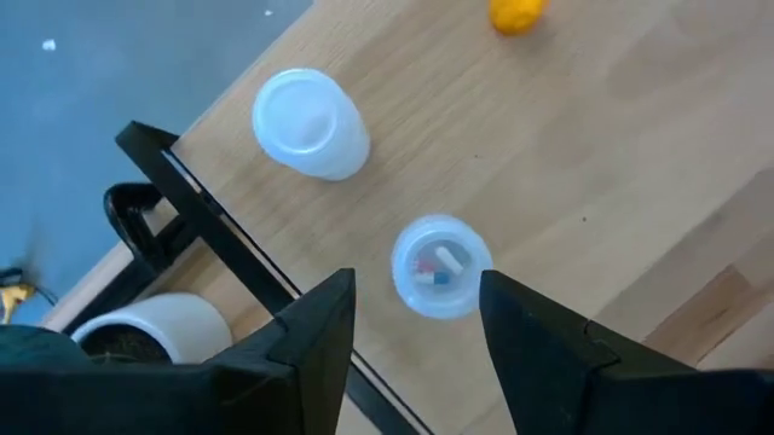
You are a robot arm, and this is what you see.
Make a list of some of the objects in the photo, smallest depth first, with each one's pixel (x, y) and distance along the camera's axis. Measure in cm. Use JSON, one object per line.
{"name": "small white block", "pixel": [443, 254], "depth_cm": 12.3}
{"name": "clear plastic cup", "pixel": [438, 262], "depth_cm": 12.3}
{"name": "small white block", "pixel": [427, 278], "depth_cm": 12.3}
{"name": "clear plastic cup", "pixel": [302, 119], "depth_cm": 12.4}
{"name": "black metal frame", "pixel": [149, 148], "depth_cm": 15.5}
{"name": "white pot", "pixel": [190, 330], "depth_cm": 29.4}

